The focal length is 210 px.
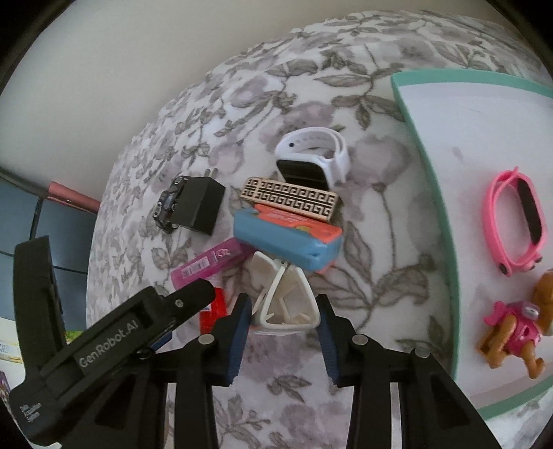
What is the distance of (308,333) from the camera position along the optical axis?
0.133 meters

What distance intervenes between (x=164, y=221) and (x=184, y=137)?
0.163 metres

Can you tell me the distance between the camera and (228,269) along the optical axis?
0.577 ft

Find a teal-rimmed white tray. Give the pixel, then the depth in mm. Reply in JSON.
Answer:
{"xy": [439, 186], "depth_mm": 83}

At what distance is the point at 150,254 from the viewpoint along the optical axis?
25.7cm

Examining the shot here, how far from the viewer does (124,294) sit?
0.946ft

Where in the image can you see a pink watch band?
(516, 224)

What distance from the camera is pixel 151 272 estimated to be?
245 mm

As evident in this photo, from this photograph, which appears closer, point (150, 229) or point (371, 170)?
point (371, 170)

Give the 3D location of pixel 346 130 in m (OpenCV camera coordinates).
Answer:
(0.054, -0.092, 0.149)

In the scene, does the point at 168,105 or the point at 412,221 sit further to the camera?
the point at 168,105

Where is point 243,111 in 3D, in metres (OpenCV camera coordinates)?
(-0.045, -0.160, 0.221)

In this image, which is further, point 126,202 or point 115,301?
point 126,202

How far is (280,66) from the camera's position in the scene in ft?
0.624

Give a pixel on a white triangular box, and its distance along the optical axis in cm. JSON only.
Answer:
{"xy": [287, 300], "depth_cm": 11.3}

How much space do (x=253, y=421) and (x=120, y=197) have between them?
537 mm

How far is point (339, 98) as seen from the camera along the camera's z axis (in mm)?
158

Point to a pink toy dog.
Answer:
[515,331]

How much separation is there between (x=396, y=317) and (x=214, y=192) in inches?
7.07

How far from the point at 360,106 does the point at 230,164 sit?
0.141 metres

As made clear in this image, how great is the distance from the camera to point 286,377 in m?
0.132
